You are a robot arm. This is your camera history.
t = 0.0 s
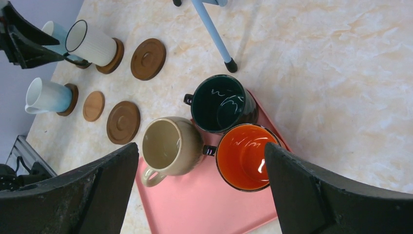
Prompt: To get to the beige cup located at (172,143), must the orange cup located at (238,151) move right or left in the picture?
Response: left

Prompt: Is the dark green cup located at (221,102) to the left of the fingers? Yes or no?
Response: no

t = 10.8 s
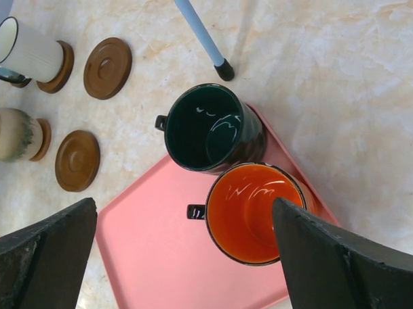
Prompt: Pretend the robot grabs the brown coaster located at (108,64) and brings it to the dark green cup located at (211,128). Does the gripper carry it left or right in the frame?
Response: right

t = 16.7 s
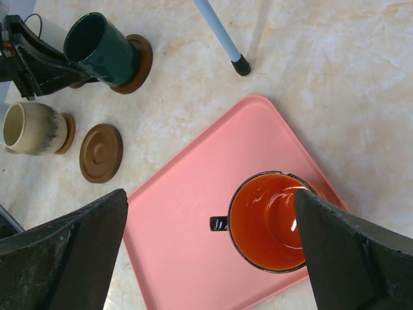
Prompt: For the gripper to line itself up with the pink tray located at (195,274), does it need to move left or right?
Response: left

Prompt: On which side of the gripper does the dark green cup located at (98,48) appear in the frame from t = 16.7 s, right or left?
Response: left

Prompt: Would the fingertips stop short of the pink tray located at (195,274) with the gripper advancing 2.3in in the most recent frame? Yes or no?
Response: no

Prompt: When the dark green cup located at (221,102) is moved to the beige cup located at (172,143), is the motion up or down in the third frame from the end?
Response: down

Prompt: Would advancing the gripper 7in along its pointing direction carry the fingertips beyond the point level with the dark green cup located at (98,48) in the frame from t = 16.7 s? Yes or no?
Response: no

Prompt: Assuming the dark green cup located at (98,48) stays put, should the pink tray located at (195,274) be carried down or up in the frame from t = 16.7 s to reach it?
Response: up

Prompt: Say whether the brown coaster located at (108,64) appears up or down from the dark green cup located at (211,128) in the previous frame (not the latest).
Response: up

